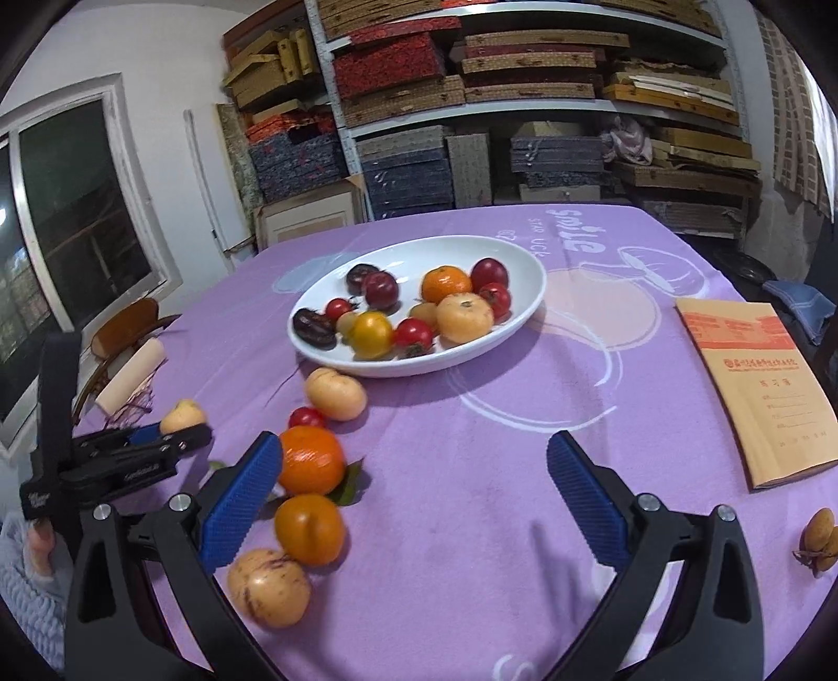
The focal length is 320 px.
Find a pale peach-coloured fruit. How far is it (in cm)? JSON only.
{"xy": [335, 394], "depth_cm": 20.8}
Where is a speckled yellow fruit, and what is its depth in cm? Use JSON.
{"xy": [270, 586], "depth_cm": 10.7}
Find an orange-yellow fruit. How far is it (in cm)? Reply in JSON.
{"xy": [309, 528], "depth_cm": 13.3}
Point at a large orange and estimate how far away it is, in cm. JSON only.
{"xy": [309, 459], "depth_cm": 16.6}
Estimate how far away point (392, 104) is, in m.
1.06
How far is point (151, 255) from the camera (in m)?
1.07
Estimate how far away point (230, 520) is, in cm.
6.7
